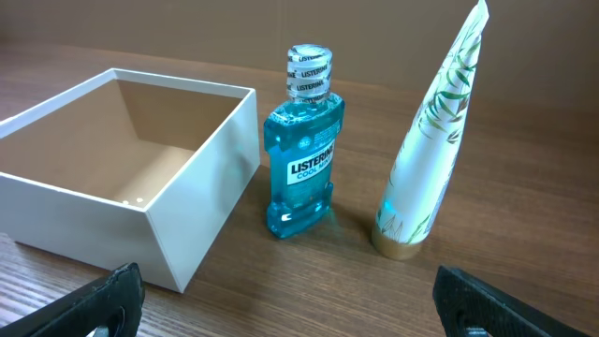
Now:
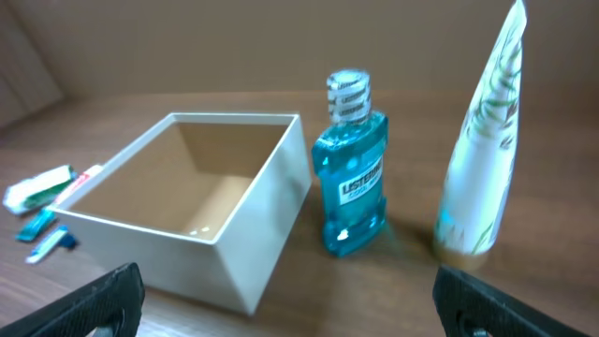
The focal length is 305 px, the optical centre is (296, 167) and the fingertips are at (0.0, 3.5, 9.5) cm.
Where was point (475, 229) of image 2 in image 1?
[414, 220]
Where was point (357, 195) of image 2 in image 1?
[305, 176]
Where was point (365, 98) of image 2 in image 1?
[325, 76]
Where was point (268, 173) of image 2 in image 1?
[215, 145]
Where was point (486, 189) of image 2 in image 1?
[429, 181]
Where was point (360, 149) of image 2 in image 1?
[314, 129]
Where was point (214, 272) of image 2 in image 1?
[144, 246]
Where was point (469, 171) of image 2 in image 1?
[416, 162]
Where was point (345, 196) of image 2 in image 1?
[294, 175]
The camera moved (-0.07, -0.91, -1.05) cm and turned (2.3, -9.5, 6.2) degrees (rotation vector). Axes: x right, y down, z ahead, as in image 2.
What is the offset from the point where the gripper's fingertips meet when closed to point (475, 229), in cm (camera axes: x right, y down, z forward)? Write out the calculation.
Match in image 1: (414, 220)
Lens distortion: small
Corrected for the turn = (414, 220) rotated by (-2.3, 9.5, -6.2) degrees = (484, 221)
Shift in x = 484 - 475 = 9 px, too small to triangulate
Estimated depth: about 23.6 cm
Right of the camera: about 14.0 cm
Down from the camera: about 4.9 cm
From the fingertips = (right, down, depth) - fingertips = (14.0, 4.9, 23.6) - (0.0, 3.5, 9.5) = (14.0, 1.4, 14.1) cm
Between the fingers? no
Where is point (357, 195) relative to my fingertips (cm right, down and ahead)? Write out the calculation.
Match in image 1: (305, 176)
Lens distortion: small
Corrected for the turn = (305, 176) rotated by (-2.3, 9.5, -6.2) degrees = (358, 185)
Shift in y = 185 - 195 = -10 px
Pixels from centre = 185 - 167 = 18 px
Depth = (focal length * move down - pixels from centre * move ahead) / shift = (305 * (-0.91) - 18 * (-1.05)) / (-10) = (-277.55 - (-18.9)) / (-10) = -258.65 / (-10) = 25.9 cm
Right of the camera = (x - centre x) * depth / focal length = (357 - 296) * 25.9 / 305 = 5.2 cm
Down from the camera = (y - centre y) * depth / focal length = (195 - 167) * 25.9 / 305 = 2.4 cm
From the fingertips = (right, down, depth) - fingertips = (5.2, 2.4, 25.9) - (0.0, 3.5, 9.5) = (5.2, -1.1, 16.4) cm
Between the fingers? no
